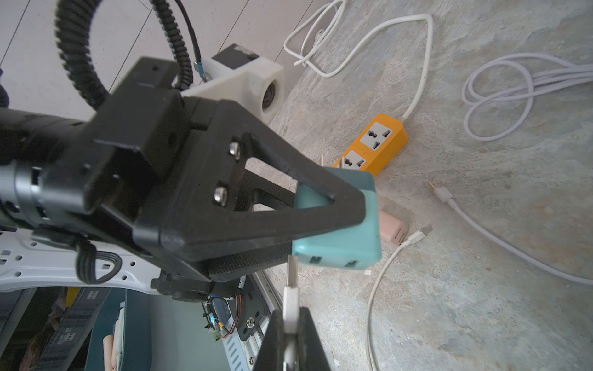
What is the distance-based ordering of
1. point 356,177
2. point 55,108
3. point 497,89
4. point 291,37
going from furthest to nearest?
point 291,37, point 55,108, point 497,89, point 356,177

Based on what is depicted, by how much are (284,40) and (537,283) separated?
2.085 ft

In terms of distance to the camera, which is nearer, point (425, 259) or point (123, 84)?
point (123, 84)

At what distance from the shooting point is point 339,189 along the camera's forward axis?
0.106 metres

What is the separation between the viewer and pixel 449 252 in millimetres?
233

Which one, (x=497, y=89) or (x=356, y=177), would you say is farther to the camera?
(x=497, y=89)

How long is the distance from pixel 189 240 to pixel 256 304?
327mm

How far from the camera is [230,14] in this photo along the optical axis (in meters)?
0.499

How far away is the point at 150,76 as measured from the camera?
8.9 centimetres

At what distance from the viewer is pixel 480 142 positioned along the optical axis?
257 mm

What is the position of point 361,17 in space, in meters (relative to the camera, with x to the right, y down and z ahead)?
(0.141, -0.343, 0.489)

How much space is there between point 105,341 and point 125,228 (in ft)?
2.899

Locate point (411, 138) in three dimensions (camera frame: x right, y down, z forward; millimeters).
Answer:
(163, -61, 310)

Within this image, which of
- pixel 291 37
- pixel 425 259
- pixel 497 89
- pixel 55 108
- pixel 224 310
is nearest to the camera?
pixel 425 259

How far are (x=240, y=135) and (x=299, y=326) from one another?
7.9 cm

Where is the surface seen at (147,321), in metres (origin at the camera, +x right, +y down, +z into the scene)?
(-0.404, 0.343, 0.540)

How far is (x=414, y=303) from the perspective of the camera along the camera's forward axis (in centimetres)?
23.3

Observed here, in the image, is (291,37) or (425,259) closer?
(425,259)

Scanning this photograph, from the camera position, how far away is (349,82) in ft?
1.429

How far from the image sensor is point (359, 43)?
44.7cm

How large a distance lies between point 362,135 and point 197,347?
49.2 centimetres

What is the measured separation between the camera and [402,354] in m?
0.222

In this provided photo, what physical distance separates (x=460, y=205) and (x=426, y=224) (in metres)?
0.039
